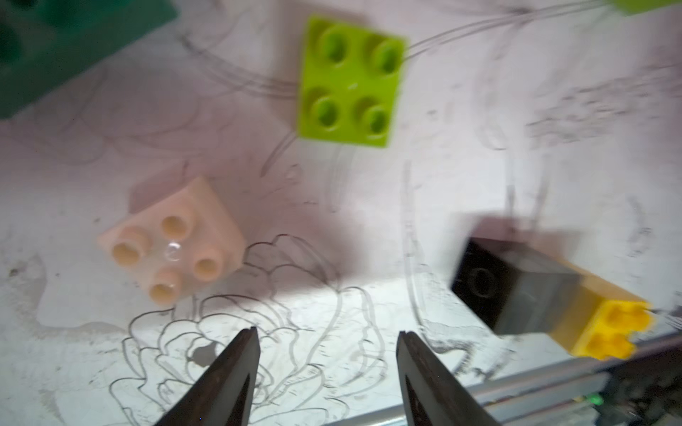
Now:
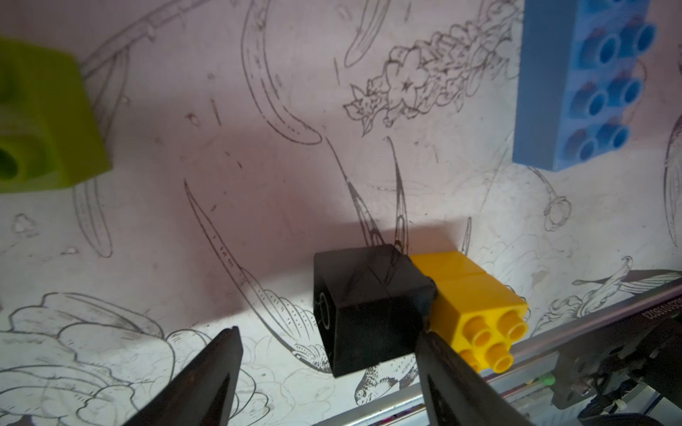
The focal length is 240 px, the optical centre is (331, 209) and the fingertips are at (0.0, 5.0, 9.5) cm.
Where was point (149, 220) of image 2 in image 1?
[373, 188]
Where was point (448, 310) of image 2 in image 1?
[590, 297]
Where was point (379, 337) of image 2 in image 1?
[538, 307]
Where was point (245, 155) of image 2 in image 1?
[453, 149]
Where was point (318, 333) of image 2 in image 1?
[446, 310]
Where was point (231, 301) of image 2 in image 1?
[397, 269]
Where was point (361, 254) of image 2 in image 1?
[507, 245]
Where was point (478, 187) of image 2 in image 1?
[594, 208]
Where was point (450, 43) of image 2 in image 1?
[611, 91]
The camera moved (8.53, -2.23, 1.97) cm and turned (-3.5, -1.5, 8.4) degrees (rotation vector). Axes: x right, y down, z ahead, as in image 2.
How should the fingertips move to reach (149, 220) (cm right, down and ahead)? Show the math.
Same point in image 1: (373, 188)
Lens distortion: small
Without the rotation = (373, 188) rotated by (3.5, 1.5, -8.4) degrees = (375, 167)
Parallax in x = 375 − 149 = 226 px
Pixels from centre = 375 − 331 = 44 px
Depth = (focal length × move right − pixels from centre × move ahead) ÷ parallax = (240 × 8.53 − 44 × 1.97) ÷ 226 = (2047.2 − 86.68) ÷ 226 = 1960.52 ÷ 226 = 8.7 cm
Right of the camera = (x − centre x) × depth ÷ focal length = (149 − 331) × 8.7 ÷ 240 = -6.6 cm
Down from the camera = (y − centre y) × depth ÷ focal length = (220 − 209) × 8.7 ÷ 240 = 0.4 cm
Offset = (right, down, depth) − fingertips = (-6.6, 0.4, 8.7) − (0.0, 5.0, 9.5) = (-6.6, -4.6, -0.8) cm
Between the fingers? no
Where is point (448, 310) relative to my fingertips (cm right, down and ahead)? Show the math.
Same point in image 1: (590, 297)
Lens distortion: small
Without the rotation = (590, 297) rotated by (3.5, 1.5, -8.4) degrees = (609, 244)
Parallax in x = 609 − 448 = 161 px
Pixels from centre = 609 − 331 = 278 px
Depth = (focal length × move right − pixels from centre × move ahead) ÷ parallax = (240 × 8.53 − 278 × 1.97) ÷ 161 = (2047.2 − 547.66) ÷ 161 = 1499.54 ÷ 161 = 9.3 cm
Right of the camera ≈ 4.6 cm
Down from the camera ≈ 3.7 cm
Offset = (right, down, depth) − fingertips = (4.6, 3.7, 9.3) − (0.0, 5.0, 9.5) = (4.6, -1.3, -0.2) cm
Between the fingers? maybe
